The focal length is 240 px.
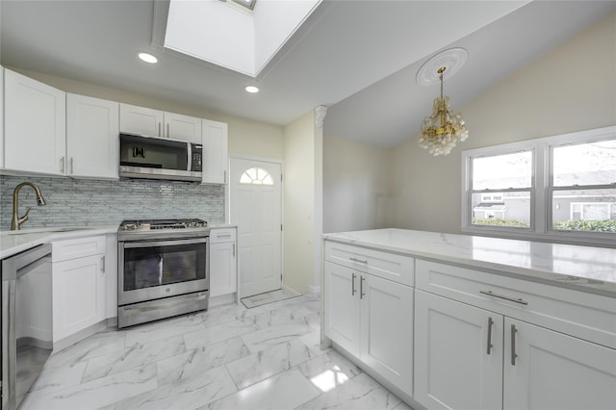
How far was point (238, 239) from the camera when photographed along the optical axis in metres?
3.20

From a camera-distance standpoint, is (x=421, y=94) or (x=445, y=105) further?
(x=421, y=94)

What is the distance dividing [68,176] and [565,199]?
5946 mm

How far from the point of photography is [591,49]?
2.96 m

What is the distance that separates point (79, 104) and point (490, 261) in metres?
3.48

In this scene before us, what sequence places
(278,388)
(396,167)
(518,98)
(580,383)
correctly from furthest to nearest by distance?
(396,167) > (518,98) > (278,388) > (580,383)

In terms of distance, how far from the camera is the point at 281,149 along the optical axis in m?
3.80

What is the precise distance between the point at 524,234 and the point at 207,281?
446 centimetres

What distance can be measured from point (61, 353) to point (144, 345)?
1.99 ft

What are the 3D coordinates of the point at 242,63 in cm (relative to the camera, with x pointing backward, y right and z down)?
(-235, -65, -140)

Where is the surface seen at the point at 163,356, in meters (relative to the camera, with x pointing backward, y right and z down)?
(-1.92, -1.16, 1.22)

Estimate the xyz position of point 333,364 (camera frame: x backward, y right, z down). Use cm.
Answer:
(-184, 20, 123)

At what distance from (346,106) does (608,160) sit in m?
3.33

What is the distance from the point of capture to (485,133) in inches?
155

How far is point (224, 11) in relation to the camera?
2270 millimetres

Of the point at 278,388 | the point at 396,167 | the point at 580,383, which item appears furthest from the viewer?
the point at 396,167

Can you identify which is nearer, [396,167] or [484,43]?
[484,43]

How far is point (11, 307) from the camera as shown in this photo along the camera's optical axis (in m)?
1.26

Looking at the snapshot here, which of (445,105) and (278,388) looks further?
(445,105)

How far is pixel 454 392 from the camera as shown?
118 cm

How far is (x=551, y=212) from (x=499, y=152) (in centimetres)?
111

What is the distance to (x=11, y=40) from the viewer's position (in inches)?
74.9

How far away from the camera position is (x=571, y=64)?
3113mm
